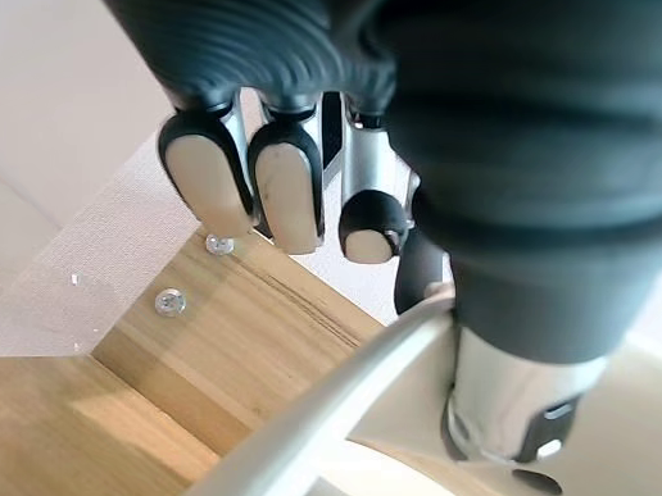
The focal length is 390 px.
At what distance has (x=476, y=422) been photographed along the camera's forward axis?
81mm

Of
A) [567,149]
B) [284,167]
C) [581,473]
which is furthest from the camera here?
[581,473]

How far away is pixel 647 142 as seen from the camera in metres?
0.047

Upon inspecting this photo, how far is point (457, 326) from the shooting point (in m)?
0.074

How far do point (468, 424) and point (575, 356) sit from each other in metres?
0.031

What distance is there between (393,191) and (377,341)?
0.151 feet

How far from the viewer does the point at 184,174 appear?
103mm

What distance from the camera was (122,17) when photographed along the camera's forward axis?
0.066 meters

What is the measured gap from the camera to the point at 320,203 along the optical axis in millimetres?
108

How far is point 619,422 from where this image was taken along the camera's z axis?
4.58 inches

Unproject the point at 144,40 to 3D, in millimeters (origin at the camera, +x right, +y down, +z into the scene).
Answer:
(-32, -36, 69)

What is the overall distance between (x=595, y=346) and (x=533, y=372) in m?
0.011

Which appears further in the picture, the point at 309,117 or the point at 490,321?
the point at 309,117

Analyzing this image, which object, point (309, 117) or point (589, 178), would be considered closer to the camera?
point (589, 178)

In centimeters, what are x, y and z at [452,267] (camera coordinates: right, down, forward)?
(2.2, 0.3, 6.9)

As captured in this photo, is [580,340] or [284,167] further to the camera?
[284,167]

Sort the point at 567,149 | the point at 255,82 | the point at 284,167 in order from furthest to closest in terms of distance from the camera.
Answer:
the point at 284,167
the point at 255,82
the point at 567,149

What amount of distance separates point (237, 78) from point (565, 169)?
6.1 cm

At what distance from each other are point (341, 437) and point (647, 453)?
12.4cm

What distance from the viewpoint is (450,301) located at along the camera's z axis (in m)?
0.077

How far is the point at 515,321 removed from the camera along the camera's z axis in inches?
2.41

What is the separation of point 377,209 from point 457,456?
6.5 centimetres

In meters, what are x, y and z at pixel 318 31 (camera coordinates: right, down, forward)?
(-0.002, -0.033, 0.063)
